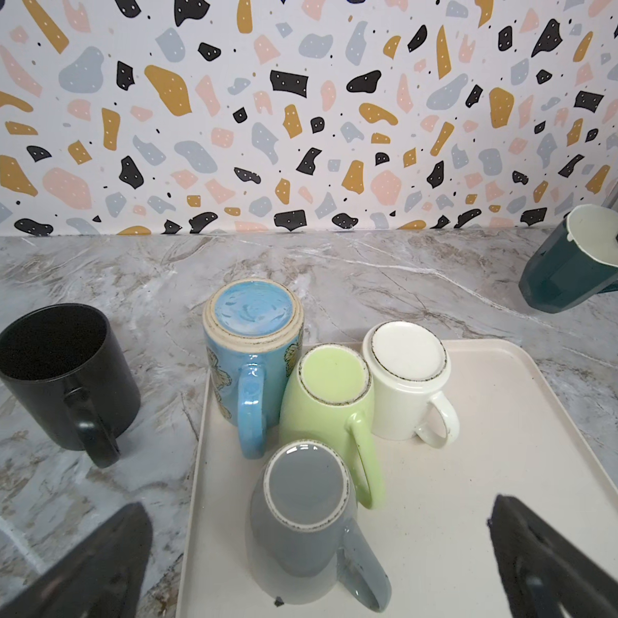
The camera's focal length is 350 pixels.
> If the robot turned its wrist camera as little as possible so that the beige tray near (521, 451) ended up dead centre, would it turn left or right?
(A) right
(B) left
(A) right
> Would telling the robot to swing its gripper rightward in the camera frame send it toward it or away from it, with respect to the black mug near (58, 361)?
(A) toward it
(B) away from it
(B) away from it
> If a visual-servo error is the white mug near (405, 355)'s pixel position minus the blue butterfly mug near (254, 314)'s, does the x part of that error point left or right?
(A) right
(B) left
(A) right
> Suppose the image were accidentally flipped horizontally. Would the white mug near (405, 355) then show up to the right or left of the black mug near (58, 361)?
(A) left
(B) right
(A) left
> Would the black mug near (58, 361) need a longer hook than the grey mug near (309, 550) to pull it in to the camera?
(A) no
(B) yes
(B) yes
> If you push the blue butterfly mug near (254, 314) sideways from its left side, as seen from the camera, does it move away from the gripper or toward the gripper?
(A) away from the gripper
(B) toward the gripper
(B) toward the gripper
